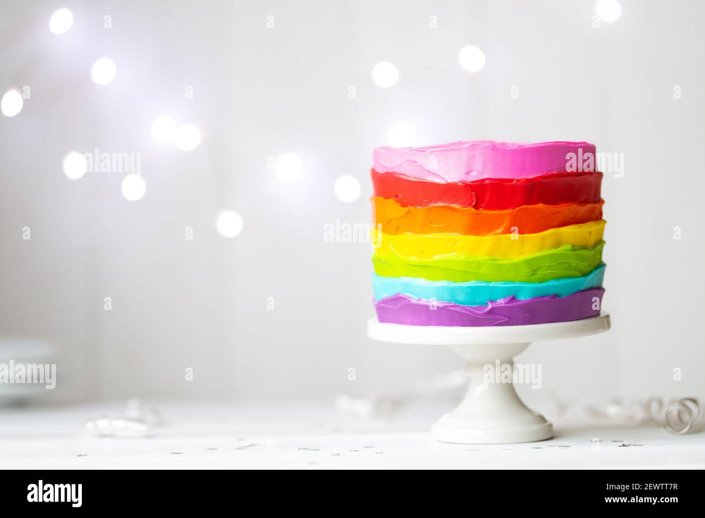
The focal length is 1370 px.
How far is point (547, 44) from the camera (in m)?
1.632
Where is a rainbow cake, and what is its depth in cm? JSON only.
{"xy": [488, 234], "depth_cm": 118.7}
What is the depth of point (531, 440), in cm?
123.9
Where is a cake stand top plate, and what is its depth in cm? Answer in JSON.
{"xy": [486, 332], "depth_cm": 117.3}
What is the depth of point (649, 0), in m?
1.613
